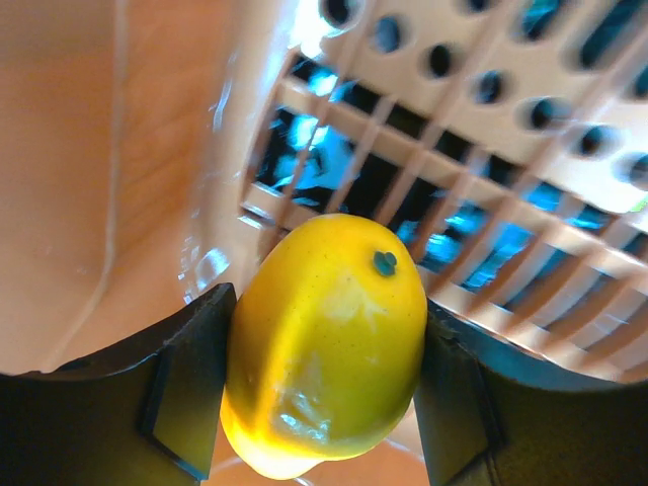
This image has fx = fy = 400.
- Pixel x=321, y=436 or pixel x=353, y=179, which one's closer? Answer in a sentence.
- That's pixel x=321, y=436.
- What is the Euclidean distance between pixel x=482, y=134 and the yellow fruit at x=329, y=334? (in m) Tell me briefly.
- Somewhere around 0.075 m.
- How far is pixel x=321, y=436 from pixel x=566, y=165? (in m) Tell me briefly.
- Just about 0.106 m.
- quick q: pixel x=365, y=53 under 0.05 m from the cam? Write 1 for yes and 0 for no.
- 0
